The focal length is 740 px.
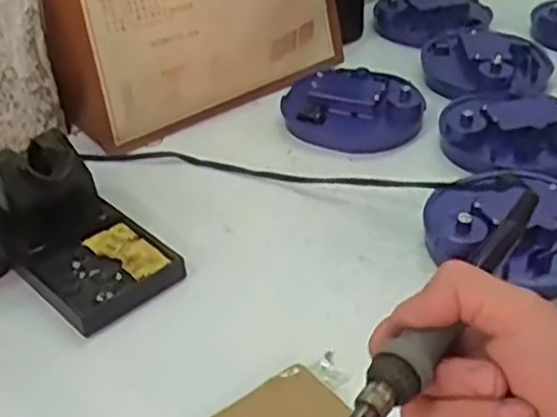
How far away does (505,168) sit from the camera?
19.72 inches

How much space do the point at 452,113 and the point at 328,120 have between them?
0.092 metres

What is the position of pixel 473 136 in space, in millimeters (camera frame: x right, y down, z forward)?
(138, -51, 521)

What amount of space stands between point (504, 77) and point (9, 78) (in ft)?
1.245

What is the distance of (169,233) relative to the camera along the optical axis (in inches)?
18.52

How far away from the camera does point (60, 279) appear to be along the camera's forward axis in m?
0.435

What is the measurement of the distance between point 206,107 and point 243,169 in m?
0.086

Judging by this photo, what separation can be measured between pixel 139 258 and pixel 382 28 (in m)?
0.380

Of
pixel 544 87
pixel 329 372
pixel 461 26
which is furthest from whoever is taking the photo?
pixel 461 26

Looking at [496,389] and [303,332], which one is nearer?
[496,389]

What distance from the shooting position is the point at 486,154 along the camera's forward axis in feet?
1.680

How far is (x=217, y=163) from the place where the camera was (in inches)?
20.89

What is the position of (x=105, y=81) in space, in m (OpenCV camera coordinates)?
(-0.128, -0.094, 0.545)

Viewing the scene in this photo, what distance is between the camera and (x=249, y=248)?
1.525 feet

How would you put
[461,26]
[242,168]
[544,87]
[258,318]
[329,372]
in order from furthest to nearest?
[461,26]
[544,87]
[242,168]
[258,318]
[329,372]

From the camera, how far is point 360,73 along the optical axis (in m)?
0.588

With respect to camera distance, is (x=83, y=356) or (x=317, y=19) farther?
(x=317, y=19)

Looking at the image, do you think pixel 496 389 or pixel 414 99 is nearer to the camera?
pixel 496 389

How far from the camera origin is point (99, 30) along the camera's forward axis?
525 millimetres

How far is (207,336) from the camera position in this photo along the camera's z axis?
410 millimetres

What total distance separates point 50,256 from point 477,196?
0.259 meters

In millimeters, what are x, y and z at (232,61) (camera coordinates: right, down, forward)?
(-36, -117, 581)

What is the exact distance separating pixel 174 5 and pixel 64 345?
0.262m
